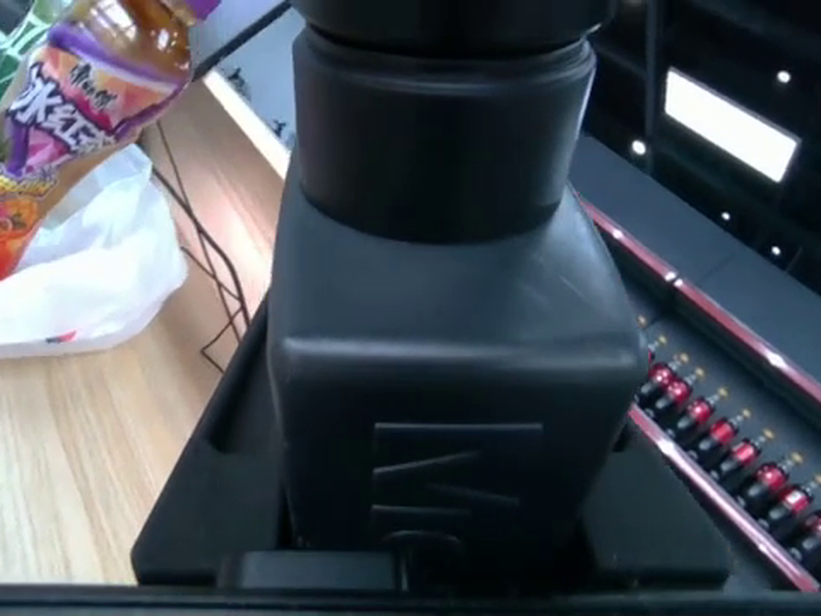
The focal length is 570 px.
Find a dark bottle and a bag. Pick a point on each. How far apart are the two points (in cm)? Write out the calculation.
Dark bottle: pixel (768, 479), depth ~ 178.8 cm
Bag: pixel (93, 283), depth ~ 28.6 cm
Offset in the image plane ~ 150.6 cm
Depth offset = 178.8 - 28.6 = 150.2 cm
Straight-line distance = sqrt(offset in the image plane**2 + depth offset**2) = sqrt(150.6**2 + 150.2**2) = 212.7 cm
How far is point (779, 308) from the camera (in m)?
2.050
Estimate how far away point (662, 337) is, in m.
2.041
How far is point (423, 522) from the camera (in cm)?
6.9
